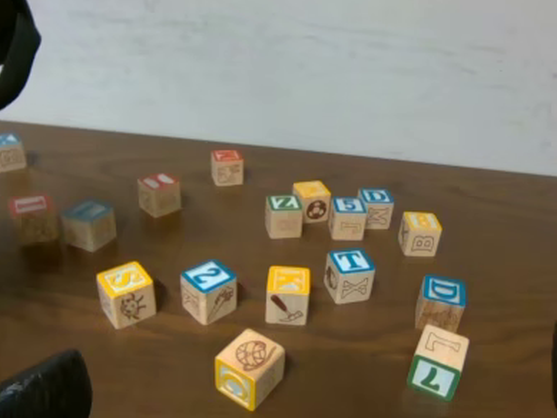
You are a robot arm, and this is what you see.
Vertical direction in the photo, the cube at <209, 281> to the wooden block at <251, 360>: down.
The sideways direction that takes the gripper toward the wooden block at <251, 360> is left.
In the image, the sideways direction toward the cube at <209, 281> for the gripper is left.
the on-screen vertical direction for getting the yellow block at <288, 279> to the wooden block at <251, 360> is down
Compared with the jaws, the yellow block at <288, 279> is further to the left in the image.
